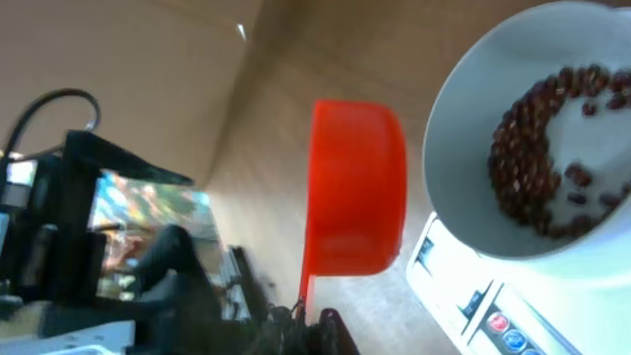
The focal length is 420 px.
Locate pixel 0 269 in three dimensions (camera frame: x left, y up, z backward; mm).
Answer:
(177, -51, -232)

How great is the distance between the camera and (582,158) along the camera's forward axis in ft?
0.693

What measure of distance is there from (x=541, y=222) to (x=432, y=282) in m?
0.115

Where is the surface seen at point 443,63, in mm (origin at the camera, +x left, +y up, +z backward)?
(-115, 102, -377)

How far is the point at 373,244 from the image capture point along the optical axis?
0.370 ft

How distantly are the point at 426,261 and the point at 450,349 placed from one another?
66mm

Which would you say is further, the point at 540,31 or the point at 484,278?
the point at 484,278

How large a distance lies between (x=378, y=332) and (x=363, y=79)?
0.279m

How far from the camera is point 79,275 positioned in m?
0.301

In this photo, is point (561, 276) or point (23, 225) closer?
point (561, 276)

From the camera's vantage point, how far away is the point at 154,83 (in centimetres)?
92.7

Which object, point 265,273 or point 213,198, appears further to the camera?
point 213,198

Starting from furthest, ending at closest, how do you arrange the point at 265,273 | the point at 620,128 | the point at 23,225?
the point at 265,273
the point at 23,225
the point at 620,128

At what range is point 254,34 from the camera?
92.4 cm

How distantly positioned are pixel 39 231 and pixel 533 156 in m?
0.309

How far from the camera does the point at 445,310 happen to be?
300 millimetres

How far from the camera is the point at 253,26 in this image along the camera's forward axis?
3.095ft

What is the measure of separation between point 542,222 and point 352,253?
0.152 m

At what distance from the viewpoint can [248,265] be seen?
0.689 metres

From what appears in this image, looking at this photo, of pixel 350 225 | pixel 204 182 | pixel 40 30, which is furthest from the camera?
pixel 204 182

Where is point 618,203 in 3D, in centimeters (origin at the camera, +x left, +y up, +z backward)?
(-13.9, -1.2, -19.2)

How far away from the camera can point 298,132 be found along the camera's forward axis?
621 mm

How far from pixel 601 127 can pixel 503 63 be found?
2.31 inches
